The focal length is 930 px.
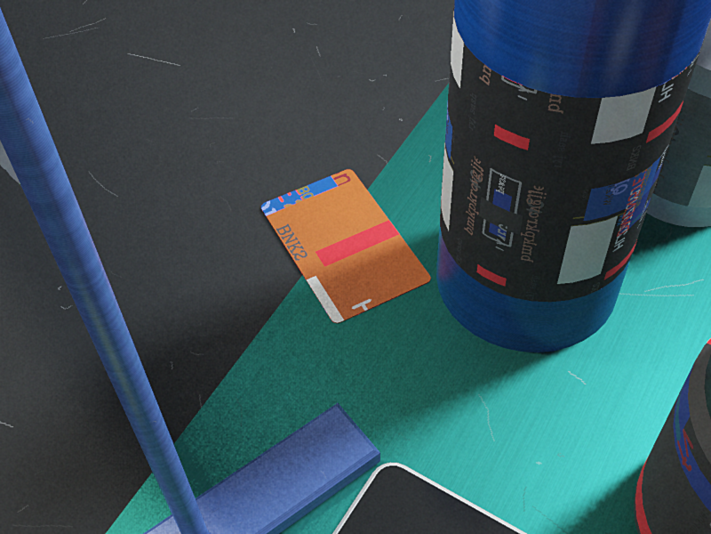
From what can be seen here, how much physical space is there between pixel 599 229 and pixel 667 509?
0.107 meters

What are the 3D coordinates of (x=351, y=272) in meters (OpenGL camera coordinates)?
(-0.002, -0.003, -0.458)

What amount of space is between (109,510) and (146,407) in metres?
0.132

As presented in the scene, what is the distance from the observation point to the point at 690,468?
30.9cm

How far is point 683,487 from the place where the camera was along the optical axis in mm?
317

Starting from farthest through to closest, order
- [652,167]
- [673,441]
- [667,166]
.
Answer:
[667,166], [652,167], [673,441]

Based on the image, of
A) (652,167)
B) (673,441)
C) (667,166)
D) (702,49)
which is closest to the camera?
(673,441)

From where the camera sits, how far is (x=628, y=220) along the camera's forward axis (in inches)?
14.50

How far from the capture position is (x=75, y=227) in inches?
8.38

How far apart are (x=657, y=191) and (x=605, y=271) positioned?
0.311 ft

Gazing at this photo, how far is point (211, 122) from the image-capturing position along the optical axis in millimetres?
529

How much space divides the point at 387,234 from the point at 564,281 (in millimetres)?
114

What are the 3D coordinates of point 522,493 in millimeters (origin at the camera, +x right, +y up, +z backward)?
(69, -94, -387)

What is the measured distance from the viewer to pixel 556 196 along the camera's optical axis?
1.129ft

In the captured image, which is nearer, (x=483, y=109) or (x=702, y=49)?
(x=483, y=109)

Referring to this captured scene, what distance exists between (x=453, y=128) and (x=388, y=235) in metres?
0.119

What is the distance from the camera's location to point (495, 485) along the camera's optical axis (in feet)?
1.277

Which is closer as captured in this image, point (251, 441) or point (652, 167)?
point (652, 167)

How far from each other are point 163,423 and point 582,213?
17.2 centimetres

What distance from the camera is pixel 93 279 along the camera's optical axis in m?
0.228

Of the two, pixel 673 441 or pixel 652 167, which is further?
pixel 652 167

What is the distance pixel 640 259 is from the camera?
0.459 metres

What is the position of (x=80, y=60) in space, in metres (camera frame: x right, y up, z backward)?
(-0.167, 0.125, -0.565)
